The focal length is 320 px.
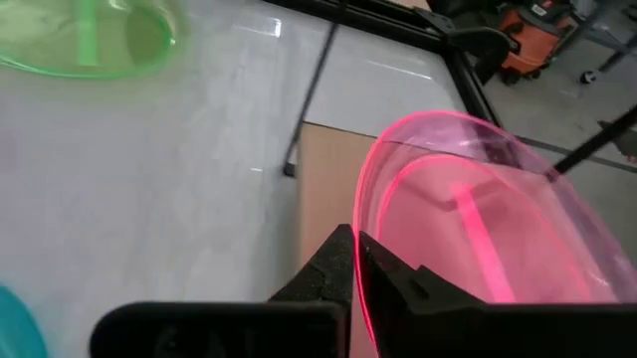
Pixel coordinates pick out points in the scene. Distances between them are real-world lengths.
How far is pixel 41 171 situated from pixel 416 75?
344 millimetres

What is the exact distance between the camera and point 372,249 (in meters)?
0.09

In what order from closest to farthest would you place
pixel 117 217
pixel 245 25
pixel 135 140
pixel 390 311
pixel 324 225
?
pixel 390 311
pixel 324 225
pixel 117 217
pixel 135 140
pixel 245 25

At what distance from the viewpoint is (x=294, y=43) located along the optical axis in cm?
32.6

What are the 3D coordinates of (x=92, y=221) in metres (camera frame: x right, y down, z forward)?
(-0.119, 0.021, 0.168)

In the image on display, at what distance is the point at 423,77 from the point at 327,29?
0.12 meters

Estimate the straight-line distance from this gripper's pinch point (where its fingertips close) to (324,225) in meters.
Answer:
0.04

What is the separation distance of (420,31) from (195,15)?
266mm

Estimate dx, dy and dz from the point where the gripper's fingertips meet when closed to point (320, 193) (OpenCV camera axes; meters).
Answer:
(-0.010, -0.012, 0.054)

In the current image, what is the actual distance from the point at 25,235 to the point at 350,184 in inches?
6.34

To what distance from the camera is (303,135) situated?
0.19m

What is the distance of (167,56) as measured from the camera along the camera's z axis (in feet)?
0.85

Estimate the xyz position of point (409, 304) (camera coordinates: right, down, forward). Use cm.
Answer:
(1.6, 2.3, 5.9)

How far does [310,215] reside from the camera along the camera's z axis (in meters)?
0.15

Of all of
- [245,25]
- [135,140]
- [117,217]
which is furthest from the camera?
[245,25]

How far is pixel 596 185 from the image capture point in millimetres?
1885

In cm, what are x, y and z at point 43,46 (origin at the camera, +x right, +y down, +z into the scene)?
(-19.4, -9.4, 22.5)

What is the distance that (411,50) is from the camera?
397mm

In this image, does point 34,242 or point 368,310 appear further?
point 34,242

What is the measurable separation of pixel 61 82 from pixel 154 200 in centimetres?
11.3

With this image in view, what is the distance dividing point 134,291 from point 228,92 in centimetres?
16.0

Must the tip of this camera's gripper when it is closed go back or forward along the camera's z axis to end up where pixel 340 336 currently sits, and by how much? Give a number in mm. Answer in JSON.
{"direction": "back", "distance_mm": 71}

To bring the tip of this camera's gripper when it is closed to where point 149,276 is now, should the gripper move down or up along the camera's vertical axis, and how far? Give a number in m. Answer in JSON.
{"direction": "down", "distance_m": 0.030}

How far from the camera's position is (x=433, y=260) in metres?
0.13

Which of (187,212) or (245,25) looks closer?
(187,212)

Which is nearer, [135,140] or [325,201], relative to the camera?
[325,201]

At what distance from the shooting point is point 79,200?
0.17 m
